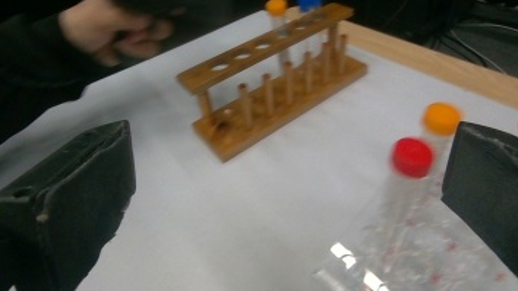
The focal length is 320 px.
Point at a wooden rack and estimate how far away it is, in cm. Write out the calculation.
Location: (233, 126)
Opposite edges: (258, 37), (296, 116)
Size in the image = √((296 − 258)² + (116 − 37)²) = 88 px
Real size ≈ 10.3 cm
Distance = focal length × real size ÷ size in the image = 320 × 10.3 ÷ 88 = 37.5 cm
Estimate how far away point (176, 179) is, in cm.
33.6
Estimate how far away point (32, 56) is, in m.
0.30
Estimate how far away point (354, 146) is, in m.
0.34
